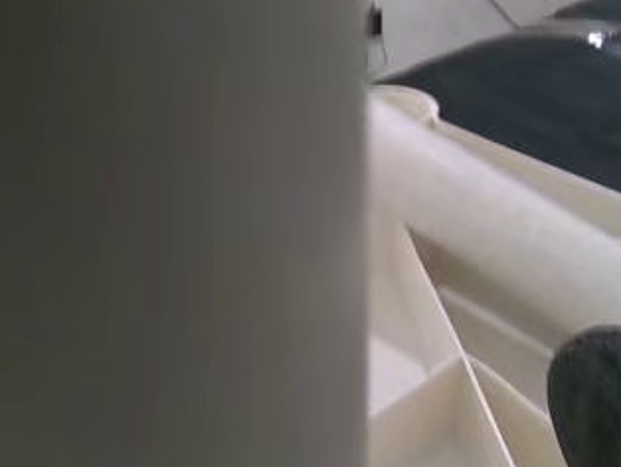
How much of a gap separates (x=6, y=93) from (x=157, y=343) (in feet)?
0.066

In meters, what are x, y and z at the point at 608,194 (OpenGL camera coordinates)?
(0.118, 0.015, -0.336)

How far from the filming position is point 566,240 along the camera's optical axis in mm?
279

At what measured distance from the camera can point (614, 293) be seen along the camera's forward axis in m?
0.263

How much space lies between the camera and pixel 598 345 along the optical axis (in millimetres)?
94

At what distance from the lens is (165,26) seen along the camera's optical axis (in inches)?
2.07

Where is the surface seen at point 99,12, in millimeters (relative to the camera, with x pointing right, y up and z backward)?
(-13, 14, -50)

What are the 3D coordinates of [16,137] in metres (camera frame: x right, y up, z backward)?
(-0.018, 0.006, -0.049)

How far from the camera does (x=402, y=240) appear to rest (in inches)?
12.15

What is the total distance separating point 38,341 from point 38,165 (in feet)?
0.039

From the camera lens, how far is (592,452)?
88mm

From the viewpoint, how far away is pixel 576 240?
27.8cm

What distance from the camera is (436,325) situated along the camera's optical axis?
11.19 inches

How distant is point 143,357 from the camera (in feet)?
0.185
